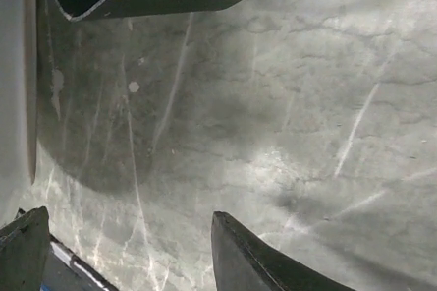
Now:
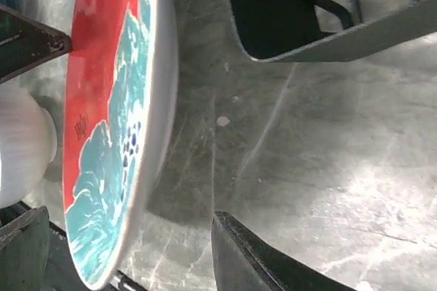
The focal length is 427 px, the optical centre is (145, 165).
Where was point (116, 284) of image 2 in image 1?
[68, 262]
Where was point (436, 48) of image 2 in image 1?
out of view
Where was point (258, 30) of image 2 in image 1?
out of view
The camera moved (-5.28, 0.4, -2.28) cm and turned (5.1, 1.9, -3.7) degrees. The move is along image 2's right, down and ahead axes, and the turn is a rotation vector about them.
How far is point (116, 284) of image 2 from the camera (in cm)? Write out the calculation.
Match in image 1: (68, 262)
Lens distortion: small
With the camera's turn undone = (68, 262) rotated by (-5.1, -1.9, 3.7) degrees = (44, 298)
Shift in x = 44 − 116 = -72 px
Pixels from centre = 44 − 145 = -101 px
Depth = (focal length × move right − pixels from centre × move ahead) ÷ shift = (427 × (-5.28) − (-101) × (-2.28)) ÷ (-72) = (-2254.56 − 230.28) ÷ (-72) = -2484.84 ÷ (-72) = 34.5 cm
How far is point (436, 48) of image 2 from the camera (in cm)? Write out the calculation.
Match in image 1: out of view, so can't triangulate
Estimated depth ≈ 15.0 cm
